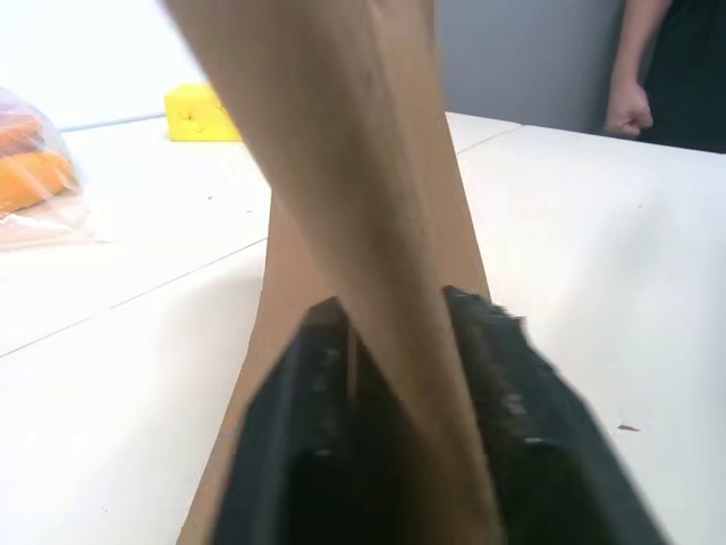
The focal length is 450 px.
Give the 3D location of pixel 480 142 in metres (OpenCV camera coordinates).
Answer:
(0.147, -0.164, 0.561)

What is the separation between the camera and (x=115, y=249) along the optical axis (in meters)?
0.290

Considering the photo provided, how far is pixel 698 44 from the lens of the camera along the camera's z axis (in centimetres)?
81.8

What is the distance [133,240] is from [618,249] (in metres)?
0.338

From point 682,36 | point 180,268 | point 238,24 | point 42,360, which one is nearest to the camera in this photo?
point 238,24

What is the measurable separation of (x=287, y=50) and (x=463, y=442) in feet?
0.199

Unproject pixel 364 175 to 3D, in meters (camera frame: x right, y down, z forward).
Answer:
(0.000, -0.016, 0.074)

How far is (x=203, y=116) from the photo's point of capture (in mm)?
513

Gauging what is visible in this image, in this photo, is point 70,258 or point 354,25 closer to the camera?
point 354,25

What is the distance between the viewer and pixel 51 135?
39.5 centimetres

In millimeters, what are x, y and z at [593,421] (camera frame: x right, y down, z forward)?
(32, 21, 62)

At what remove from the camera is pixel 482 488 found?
0.200 feet

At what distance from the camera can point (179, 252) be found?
290mm

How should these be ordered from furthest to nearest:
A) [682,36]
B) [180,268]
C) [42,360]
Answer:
1. [682,36]
2. [180,268]
3. [42,360]

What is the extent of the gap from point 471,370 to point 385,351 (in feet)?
0.045

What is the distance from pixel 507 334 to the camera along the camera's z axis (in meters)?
0.070

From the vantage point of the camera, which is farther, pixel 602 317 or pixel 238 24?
pixel 602 317

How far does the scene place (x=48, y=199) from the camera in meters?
0.304

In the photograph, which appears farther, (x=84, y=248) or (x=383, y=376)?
(x=84, y=248)

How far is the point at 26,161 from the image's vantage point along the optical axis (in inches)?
11.96

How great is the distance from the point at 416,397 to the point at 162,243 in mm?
273

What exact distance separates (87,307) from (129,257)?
2.24 inches

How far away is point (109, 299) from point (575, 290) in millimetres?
264
